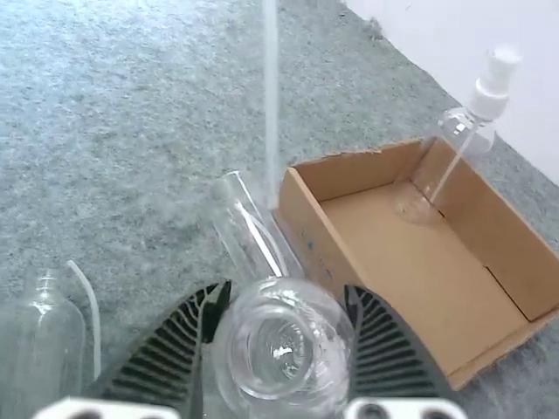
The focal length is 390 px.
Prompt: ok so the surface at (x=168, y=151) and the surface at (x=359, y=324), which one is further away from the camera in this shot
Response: The surface at (x=168, y=151).

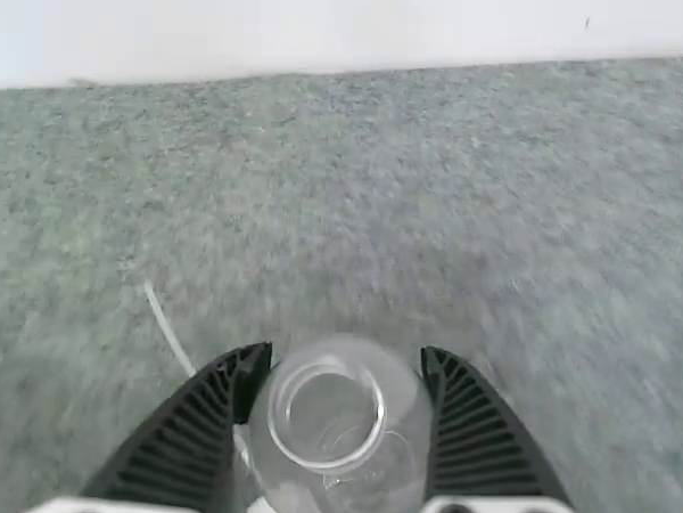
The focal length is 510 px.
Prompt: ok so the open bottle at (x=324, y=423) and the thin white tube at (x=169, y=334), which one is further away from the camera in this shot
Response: The thin white tube.

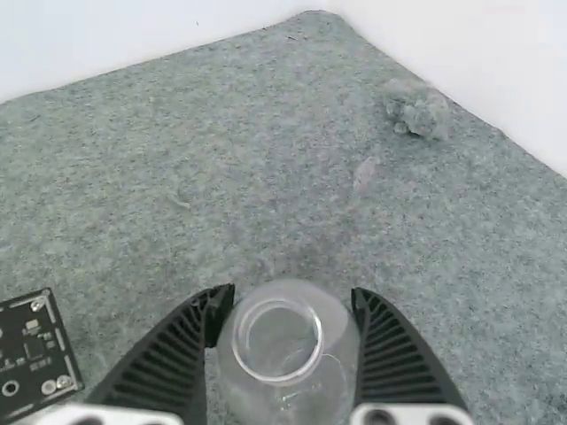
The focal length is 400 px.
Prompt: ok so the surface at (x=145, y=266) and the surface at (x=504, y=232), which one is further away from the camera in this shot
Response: The surface at (x=504, y=232).

